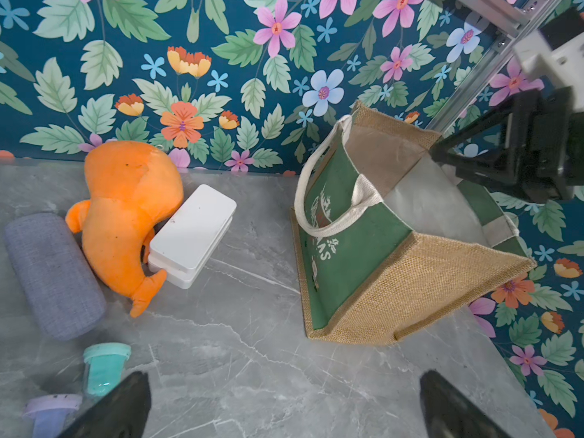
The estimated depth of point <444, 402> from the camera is 81 mm.
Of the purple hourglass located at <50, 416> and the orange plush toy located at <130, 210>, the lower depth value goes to the purple hourglass.
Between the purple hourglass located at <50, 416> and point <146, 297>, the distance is 129 mm.
